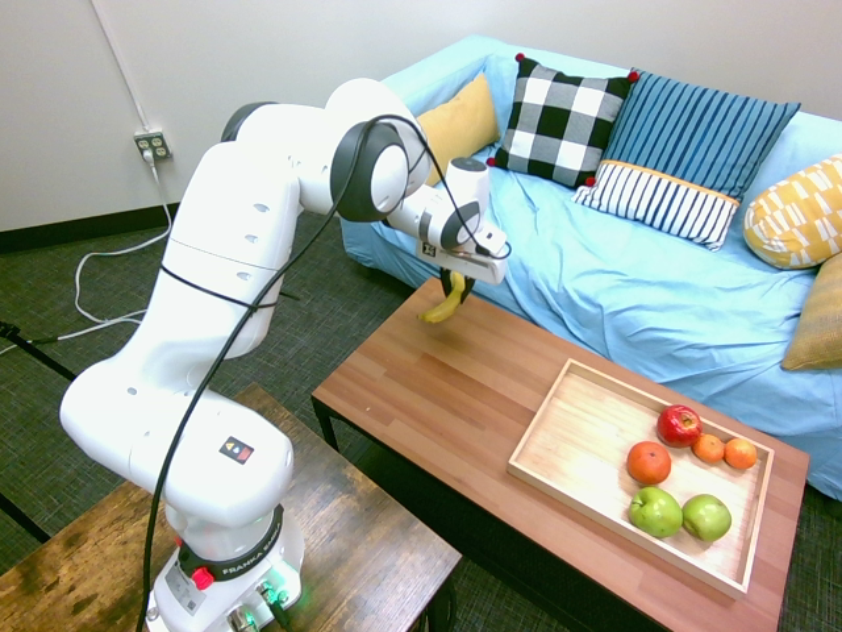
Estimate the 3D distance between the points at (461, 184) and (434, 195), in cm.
5.0
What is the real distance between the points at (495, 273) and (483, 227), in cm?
10.0
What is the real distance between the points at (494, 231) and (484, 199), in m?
0.092
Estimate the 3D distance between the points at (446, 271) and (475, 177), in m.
0.271
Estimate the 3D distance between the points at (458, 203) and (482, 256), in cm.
16.5
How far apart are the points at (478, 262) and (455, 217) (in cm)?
19.6
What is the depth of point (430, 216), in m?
0.923
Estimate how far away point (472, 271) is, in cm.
111.1
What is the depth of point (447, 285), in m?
1.188
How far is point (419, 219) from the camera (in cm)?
93.4
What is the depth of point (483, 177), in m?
0.950
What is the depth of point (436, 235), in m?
0.929
